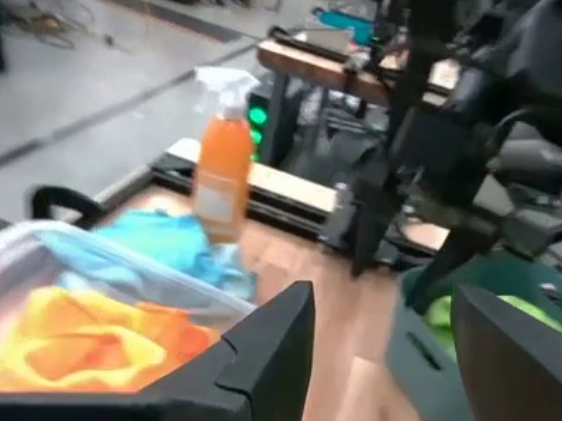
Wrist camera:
- sensor-to-point (x=319, y=271) distance: 0.698m
- sensor-to-point (x=379, y=144) distance: 0.349m
- sensor-to-point (x=130, y=210) distance: 0.723m
- sensor-to-point (x=26, y=176) distance: 2.291m
